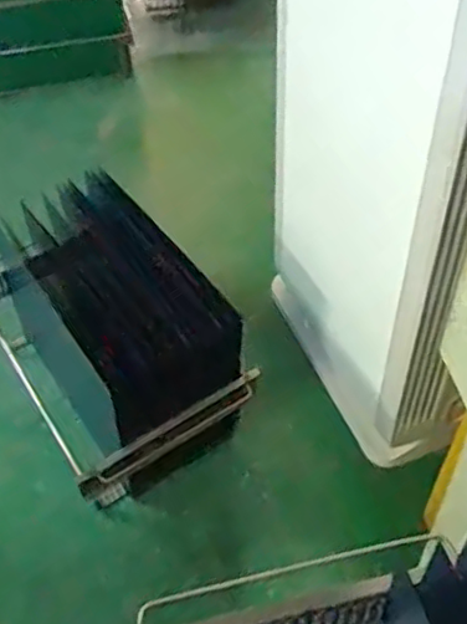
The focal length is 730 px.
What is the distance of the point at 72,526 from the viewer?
1615mm

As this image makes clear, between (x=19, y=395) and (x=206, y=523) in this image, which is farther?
(x=19, y=395)

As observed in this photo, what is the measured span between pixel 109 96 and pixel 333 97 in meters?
1.306

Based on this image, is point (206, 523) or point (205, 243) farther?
point (205, 243)

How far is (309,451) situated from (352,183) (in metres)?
0.623

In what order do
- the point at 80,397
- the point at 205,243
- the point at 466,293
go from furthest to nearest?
the point at 205,243
the point at 80,397
the point at 466,293

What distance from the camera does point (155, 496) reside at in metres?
1.648

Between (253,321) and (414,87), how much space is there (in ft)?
2.290

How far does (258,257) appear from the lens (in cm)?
226.4

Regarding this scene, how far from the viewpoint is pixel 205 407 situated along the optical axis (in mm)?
1533

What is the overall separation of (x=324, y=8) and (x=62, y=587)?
131.1cm

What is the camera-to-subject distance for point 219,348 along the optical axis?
168.6 centimetres

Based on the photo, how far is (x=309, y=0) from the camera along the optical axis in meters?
1.472

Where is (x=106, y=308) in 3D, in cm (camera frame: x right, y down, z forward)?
(-30.8, -1.1, 178.4)

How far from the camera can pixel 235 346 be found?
5.542ft

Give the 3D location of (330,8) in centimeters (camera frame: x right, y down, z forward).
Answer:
(20.5, -63.6, 147.6)

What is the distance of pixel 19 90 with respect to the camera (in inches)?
106.45

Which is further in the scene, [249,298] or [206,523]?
[249,298]

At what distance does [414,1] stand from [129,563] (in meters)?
1.290

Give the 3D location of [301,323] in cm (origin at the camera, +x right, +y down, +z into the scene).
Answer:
(16.7, 2.6, 183.0)

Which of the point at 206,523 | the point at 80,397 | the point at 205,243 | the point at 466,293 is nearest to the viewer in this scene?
the point at 466,293

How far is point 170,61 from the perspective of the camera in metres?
2.736

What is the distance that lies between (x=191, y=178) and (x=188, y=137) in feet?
0.542
